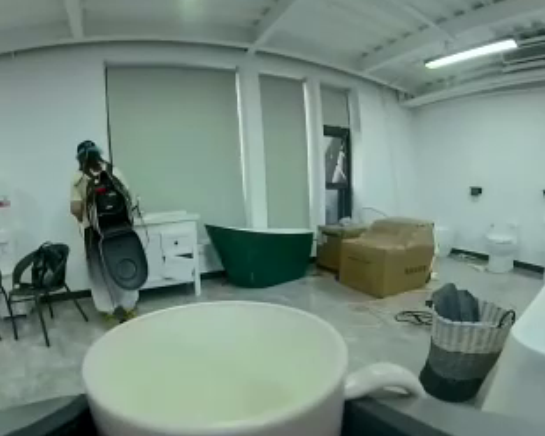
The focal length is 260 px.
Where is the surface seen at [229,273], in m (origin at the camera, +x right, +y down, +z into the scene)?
(-0.436, 0.570, 2.681)

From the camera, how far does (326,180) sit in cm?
405.2

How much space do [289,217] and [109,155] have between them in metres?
2.293

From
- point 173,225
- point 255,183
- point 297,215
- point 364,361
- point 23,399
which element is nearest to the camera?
point 23,399

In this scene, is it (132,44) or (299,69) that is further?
(299,69)

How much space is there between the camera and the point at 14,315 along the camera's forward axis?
1.579m

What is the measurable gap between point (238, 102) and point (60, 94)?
1.980m

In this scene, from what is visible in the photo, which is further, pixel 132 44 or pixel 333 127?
pixel 333 127

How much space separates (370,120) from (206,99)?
256.6 centimetres

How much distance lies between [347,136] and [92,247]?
3.844 meters

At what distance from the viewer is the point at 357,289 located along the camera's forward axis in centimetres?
257.9

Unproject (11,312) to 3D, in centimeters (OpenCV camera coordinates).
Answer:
(-187.7, 62.4, 126.5)

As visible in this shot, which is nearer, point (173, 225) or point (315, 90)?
point (173, 225)

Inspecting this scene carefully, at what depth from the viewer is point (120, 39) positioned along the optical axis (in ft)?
7.340

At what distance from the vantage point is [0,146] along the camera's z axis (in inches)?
69.32

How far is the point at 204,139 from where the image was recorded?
9.769 feet

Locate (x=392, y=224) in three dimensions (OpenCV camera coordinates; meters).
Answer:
(1.233, 0.039, 2.734)

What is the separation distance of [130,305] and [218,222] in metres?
1.483

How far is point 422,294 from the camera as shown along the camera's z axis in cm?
244.2

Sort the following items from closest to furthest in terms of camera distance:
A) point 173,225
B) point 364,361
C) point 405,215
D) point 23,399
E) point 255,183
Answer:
1. point 23,399
2. point 364,361
3. point 173,225
4. point 255,183
5. point 405,215

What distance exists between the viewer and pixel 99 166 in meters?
1.712

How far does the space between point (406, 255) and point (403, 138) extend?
2.895 meters

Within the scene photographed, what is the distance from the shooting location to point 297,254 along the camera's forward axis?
2.846 m
